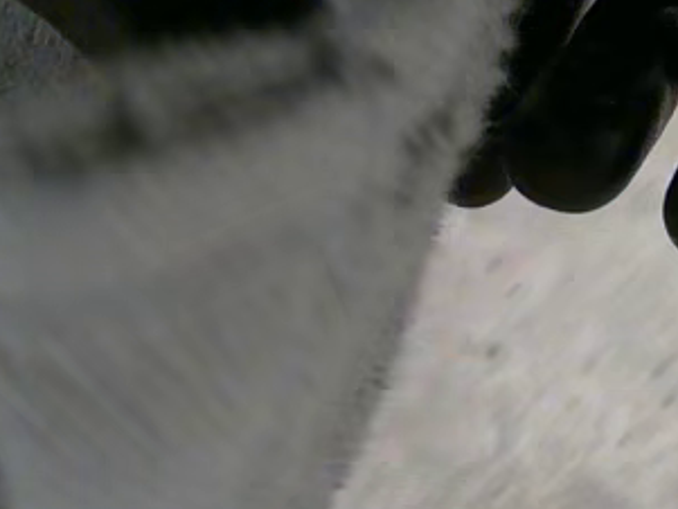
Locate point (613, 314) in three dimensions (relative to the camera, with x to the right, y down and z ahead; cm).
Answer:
(17.6, 3.8, 55.3)

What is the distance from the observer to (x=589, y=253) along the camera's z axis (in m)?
0.568

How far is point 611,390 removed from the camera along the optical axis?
535mm

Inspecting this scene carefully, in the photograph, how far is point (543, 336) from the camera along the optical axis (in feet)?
1.799

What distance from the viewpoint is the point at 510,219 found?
57.8cm

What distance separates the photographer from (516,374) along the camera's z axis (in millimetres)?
539

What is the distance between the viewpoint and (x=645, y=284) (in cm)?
56.0

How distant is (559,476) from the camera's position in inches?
20.34

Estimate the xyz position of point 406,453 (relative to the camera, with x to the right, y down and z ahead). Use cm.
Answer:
(4.1, 11.8, 52.4)

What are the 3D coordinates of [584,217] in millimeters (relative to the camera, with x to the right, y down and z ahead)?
(164, -25, 578)

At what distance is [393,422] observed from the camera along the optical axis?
53.2 centimetres

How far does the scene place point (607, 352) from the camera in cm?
54.4
